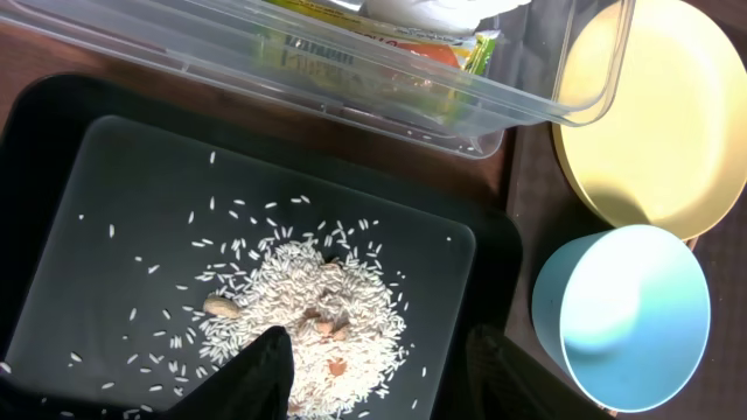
### Tell me the sideways distance I'd have to cover to line up with the white rice at (306, 306).
Close to 4.3 cm to the left.

### How far are you from the shallow black tray at (93, 152)? Measure from the fingertips.
Around 20.4 cm, I'd say.

### By how much should the gripper move forward to bring its tips level with the white rice at (306, 306)?
Around 11.3 cm to go.

